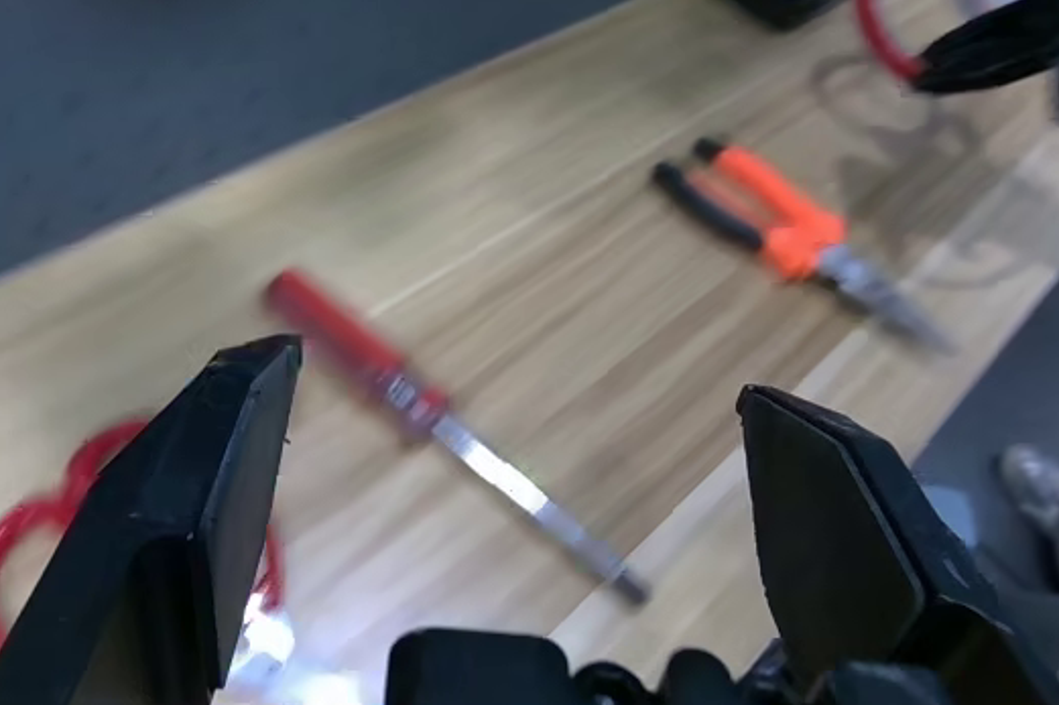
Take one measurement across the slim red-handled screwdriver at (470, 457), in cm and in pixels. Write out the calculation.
Physical size ≈ 16.1 cm
Edges: (276, 277), (602, 580)
Size in pixels = √((602 − 276)² + (580 − 277)²) = 445 px
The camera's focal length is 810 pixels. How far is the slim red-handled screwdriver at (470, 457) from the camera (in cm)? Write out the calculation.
Distance from the camera = focal length × physical size / size in pixels = 810 × 16.1 / 445 = 29.3 cm
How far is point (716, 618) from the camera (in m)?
0.266
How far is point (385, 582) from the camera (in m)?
0.266
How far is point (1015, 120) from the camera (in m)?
0.449
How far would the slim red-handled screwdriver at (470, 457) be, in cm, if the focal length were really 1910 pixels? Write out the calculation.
Distance from the camera = focal length × physical size / size in pixels = 1910 × 16.1 / 445 = 69.1 cm
